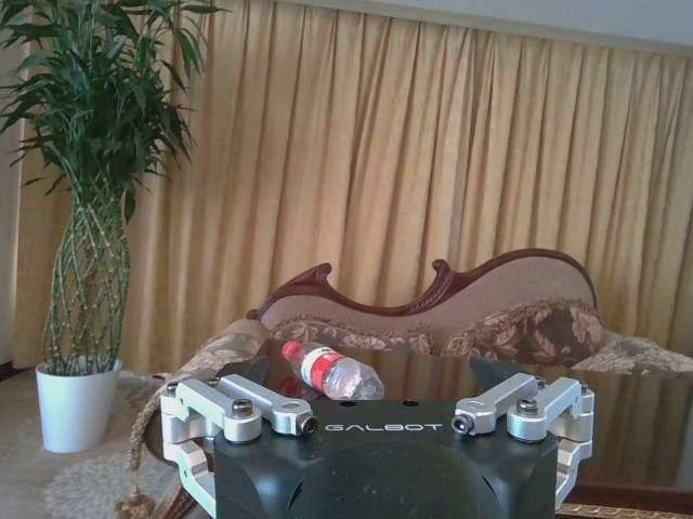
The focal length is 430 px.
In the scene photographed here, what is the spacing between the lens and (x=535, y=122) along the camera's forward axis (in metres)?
2.608

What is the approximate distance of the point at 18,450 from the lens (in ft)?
5.849

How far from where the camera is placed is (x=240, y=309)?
257.6cm

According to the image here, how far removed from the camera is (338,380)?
571mm

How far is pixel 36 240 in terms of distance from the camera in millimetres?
2456

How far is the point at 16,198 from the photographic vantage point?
7.948 feet

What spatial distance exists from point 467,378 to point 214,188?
2.114 m

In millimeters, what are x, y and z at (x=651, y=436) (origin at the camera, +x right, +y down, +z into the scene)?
(427, 241, 596)

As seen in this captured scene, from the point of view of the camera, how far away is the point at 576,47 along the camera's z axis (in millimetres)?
2586

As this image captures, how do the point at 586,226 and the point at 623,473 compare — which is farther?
the point at 586,226

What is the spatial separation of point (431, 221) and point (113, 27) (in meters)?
1.875

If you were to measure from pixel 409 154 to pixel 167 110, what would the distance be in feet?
4.456

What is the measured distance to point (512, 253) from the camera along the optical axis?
2.075 metres

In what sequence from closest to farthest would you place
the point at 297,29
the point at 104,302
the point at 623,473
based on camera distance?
1. the point at 623,473
2. the point at 104,302
3. the point at 297,29

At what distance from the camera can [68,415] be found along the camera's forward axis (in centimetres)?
178.7

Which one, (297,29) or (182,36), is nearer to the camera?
(182,36)

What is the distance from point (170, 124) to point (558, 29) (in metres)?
2.189

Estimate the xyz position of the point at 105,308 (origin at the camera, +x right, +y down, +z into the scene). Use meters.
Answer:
(-1.132, 0.203, 1.979)

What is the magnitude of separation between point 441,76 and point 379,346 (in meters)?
1.693

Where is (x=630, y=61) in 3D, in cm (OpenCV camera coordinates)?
(174.4, -126.3, 261.0)

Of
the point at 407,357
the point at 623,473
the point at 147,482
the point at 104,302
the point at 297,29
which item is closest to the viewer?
the point at 623,473

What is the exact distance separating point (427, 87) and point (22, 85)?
197.6 cm

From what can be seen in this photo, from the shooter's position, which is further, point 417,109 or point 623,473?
point 417,109
